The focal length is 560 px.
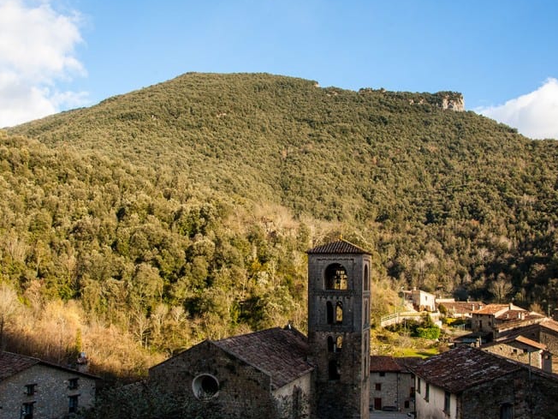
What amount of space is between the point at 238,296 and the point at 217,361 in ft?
100

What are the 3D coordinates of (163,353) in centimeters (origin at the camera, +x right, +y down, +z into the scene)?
(-898, 1122, 4386)

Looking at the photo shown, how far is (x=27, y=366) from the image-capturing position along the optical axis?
26710 mm

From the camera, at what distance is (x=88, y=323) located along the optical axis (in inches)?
1751

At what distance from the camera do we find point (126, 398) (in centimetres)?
1322

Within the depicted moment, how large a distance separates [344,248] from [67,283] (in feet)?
93.3

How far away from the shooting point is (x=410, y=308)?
72.6 metres

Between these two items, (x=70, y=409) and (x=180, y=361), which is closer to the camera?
(x=180, y=361)

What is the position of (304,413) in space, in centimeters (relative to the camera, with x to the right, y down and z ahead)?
(106, 859, 2372)

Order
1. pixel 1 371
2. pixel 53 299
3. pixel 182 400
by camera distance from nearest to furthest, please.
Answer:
1. pixel 182 400
2. pixel 1 371
3. pixel 53 299

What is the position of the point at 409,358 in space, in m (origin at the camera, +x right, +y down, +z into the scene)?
(10.38, 11.85, 44.76)

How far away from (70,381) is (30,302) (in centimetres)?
1702

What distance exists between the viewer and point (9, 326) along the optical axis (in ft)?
121

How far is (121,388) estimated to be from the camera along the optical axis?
14137mm

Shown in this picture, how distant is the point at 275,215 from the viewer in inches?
2751

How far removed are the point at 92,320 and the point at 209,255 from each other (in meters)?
12.1

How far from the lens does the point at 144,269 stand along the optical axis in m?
48.1

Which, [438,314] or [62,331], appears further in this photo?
[438,314]

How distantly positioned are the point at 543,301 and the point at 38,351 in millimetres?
58592

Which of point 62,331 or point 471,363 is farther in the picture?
point 62,331

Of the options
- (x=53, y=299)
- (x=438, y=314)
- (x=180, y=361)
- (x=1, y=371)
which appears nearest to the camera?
(x=180, y=361)

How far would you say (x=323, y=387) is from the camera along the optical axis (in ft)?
83.1

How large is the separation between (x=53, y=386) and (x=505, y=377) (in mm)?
21130
